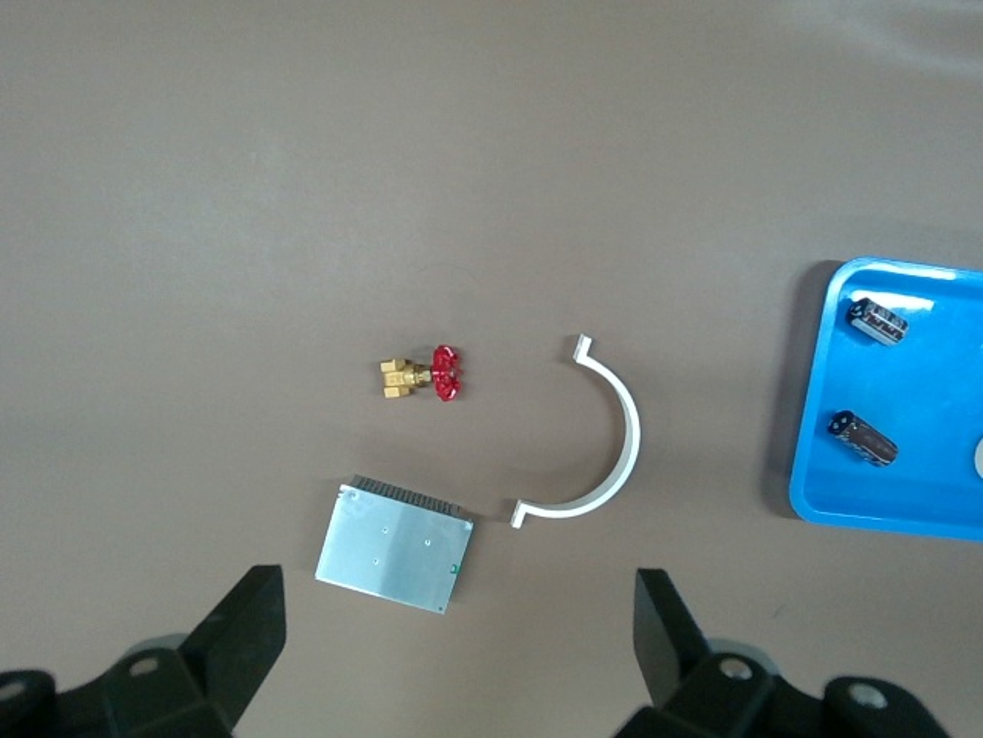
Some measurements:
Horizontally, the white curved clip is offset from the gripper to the right.
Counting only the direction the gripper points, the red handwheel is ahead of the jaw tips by 37.9 cm.
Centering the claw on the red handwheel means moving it 3.6 cm left and 3.4 cm up.
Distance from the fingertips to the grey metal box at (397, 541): 41.8 cm.
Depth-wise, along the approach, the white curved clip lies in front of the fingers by 41.0 cm.
